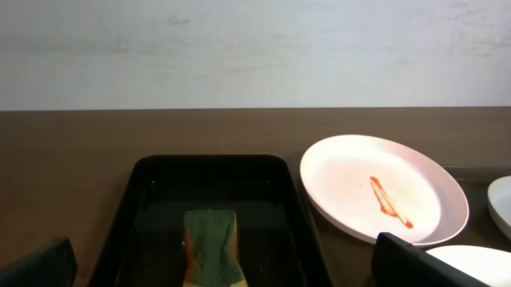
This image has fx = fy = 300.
### Tell me whether the jaws would still fall short of the sponge once pushed 6.7 centimetres along their axis.
a) Yes
b) No
a

### The plate located at [381, 190] is on the left or the right of the end effector?
a) left
b) right
b

### Robot, how far forward along the gripper's axis is the black tray located at [179, 184] from your fingertips?
a) 26.6 centimetres
b) 48.0 centimetres
a

### Relative to the hand, does the black tray located at [179, 184] fall on the left or right?
a) right
b) left
b

### Please report the left/right offset of the sponge from the gripper. I need it in centimetres.
0.8 centimetres to the left

### What's the fingertip-to-target distance if the target is the brown tray located at [346, 252]?
a) 39.9 centimetres
b) 25.8 centimetres
b

### How much further along its pointing direction must the tool tip go to reach the level of the plate located at [381, 190]?
a) 24.6 centimetres
b) 16.4 centimetres
a

### In the end effector frame, what up/down move lines me up with the sponge?
a) 14.1 centimetres down
b) 14.1 centimetres up
a

